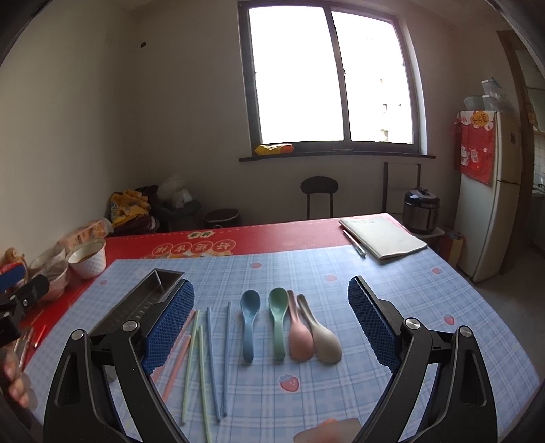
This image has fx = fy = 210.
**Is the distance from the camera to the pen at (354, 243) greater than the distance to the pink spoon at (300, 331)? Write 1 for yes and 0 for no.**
1

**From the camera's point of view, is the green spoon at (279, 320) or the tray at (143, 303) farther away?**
Looks like the tray.

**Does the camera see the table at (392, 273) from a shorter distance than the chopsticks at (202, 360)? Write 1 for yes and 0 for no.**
0

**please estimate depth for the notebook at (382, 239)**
53.1 centimetres.

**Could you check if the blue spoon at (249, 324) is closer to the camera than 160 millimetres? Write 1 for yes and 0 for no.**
0

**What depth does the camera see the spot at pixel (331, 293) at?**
38.2 centimetres or so.

